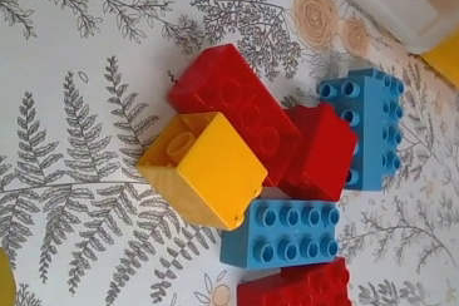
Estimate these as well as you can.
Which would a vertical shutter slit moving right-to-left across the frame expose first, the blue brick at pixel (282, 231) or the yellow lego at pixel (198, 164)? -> the blue brick
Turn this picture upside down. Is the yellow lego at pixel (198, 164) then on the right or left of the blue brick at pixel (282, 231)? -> right
